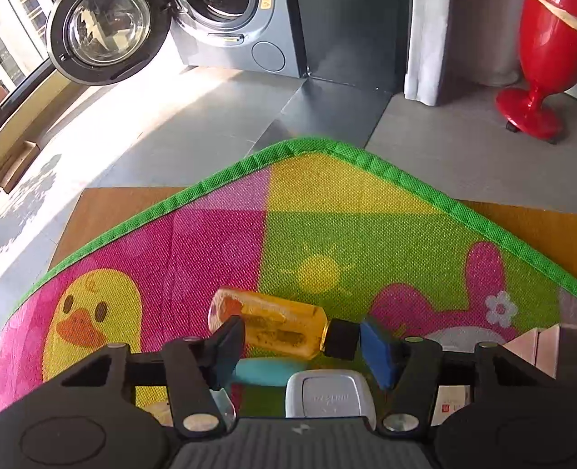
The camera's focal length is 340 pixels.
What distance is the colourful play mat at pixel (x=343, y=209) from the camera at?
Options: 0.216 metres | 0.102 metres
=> 0.216 metres
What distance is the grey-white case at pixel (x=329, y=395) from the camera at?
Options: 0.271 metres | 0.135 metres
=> 0.135 metres
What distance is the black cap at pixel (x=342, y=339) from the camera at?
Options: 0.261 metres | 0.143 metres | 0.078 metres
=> 0.143 metres
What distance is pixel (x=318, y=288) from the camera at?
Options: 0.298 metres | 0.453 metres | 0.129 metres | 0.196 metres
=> 0.196 metres
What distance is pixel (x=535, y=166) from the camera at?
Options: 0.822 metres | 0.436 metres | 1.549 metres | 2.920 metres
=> 0.822 metres
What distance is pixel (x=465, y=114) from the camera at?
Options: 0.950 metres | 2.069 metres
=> 0.950 metres
